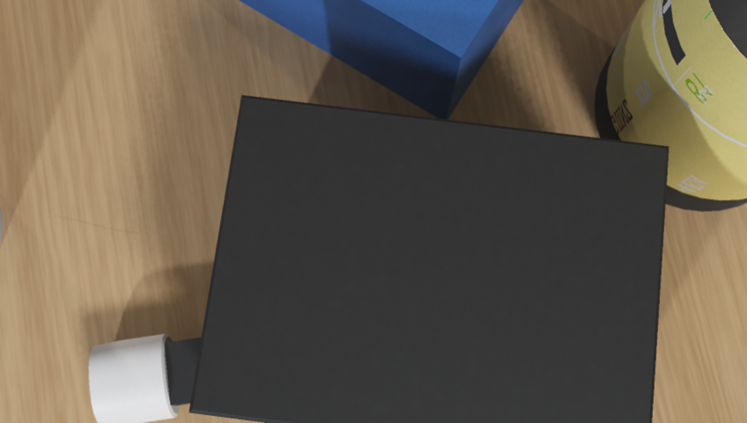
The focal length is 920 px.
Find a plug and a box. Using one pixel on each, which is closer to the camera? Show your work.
Plug: at (142, 378), depth ≈ 23.2 cm
Box: at (431, 272), depth ≈ 18.9 cm
Depths: 18.9 < 23.2
Closer: box
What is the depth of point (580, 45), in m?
0.27
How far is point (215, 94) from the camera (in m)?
0.27
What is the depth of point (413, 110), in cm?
26.7
